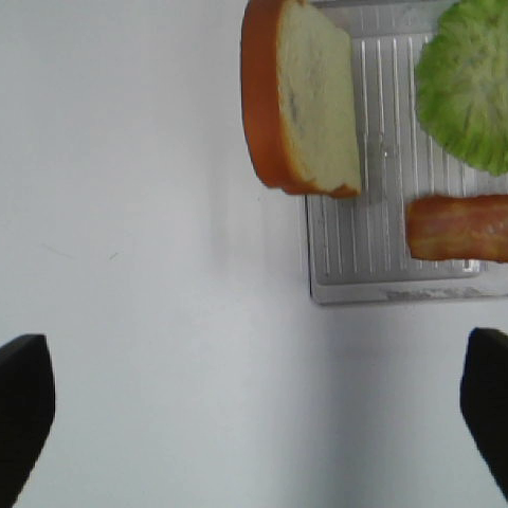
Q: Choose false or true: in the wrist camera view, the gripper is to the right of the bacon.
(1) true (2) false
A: 2
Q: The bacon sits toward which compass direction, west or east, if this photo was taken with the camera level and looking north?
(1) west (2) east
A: 2
